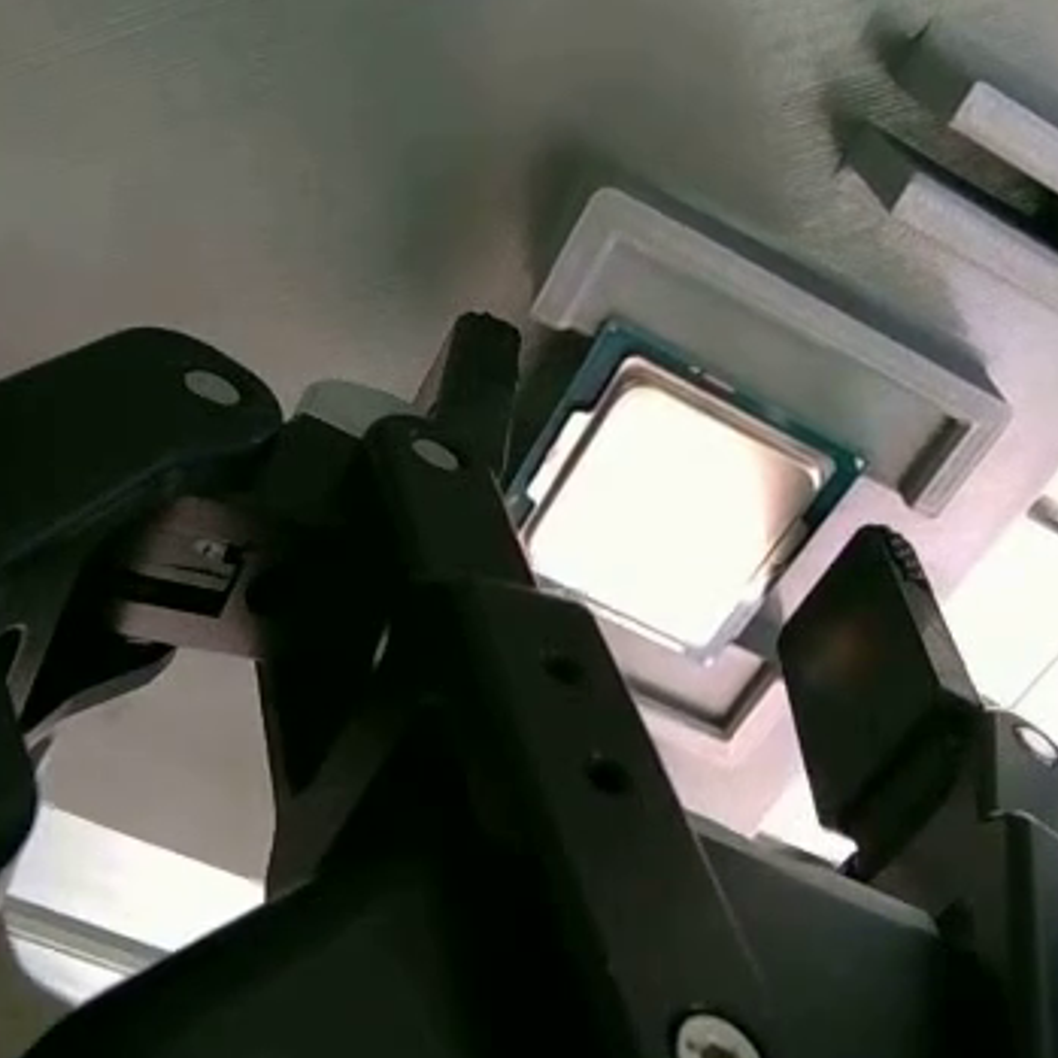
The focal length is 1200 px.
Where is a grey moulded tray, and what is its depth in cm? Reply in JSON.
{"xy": [923, 419], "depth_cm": 14.8}
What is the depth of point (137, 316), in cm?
15.3
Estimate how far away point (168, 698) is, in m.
0.185
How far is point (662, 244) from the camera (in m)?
0.135
